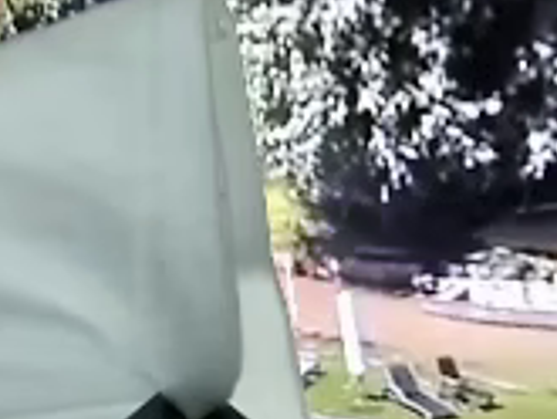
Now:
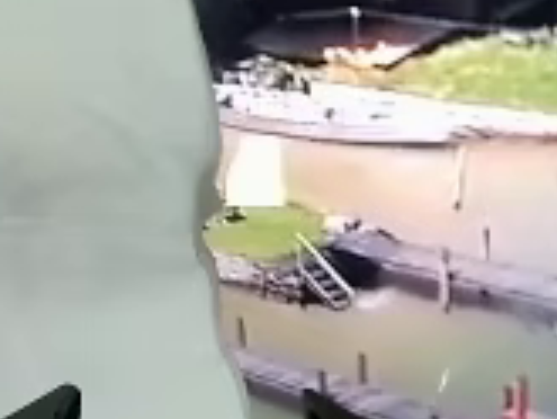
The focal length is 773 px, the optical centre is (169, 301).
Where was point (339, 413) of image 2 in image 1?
on the gripper
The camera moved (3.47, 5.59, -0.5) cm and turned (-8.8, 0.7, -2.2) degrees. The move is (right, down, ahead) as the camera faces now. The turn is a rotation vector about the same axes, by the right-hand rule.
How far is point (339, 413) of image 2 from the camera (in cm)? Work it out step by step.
Match in image 1: it moves with the camera, so can't triangulate
Depth ~ 14.8 cm
